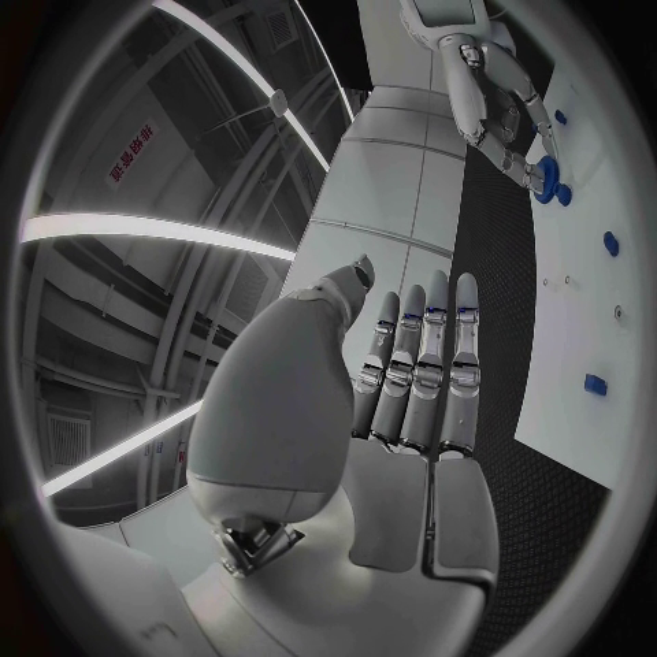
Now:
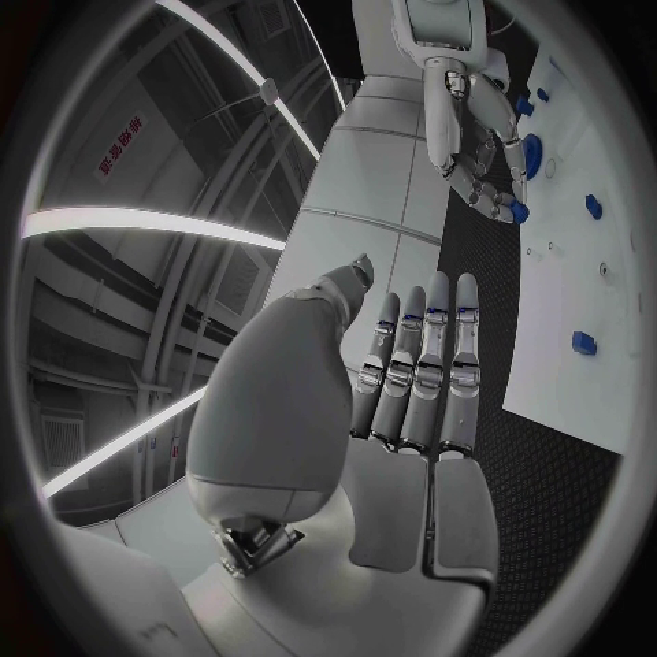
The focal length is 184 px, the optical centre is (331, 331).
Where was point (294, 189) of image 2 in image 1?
[304, 200]
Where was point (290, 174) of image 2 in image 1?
[300, 185]
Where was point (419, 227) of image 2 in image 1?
[430, 240]
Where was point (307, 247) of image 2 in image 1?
[316, 258]
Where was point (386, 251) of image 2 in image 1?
[396, 263]
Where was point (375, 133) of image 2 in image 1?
[384, 144]
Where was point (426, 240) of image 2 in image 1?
[437, 252]
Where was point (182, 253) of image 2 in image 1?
[193, 262]
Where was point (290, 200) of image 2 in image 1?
[300, 211]
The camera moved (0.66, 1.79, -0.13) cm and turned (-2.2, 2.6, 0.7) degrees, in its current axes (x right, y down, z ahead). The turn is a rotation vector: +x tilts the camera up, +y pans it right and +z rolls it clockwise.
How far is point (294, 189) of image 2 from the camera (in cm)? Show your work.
Match in image 1: (304, 200)
Lens distortion: too large to triangulate
Depth: about 285.5 cm
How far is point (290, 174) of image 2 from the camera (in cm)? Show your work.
Match in image 1: (300, 185)
Lens distortion: too large to triangulate
Depth: about 268.2 cm
